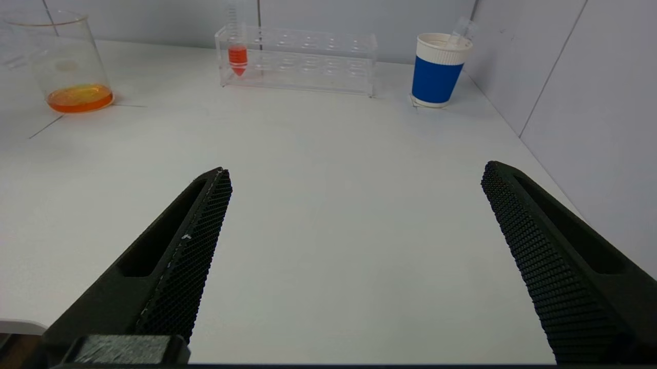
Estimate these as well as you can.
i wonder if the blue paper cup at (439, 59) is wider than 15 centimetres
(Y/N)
N
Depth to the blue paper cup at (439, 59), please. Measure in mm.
Estimated at 456 millimetres.
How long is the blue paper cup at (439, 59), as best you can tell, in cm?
Around 11.0 centimetres long.
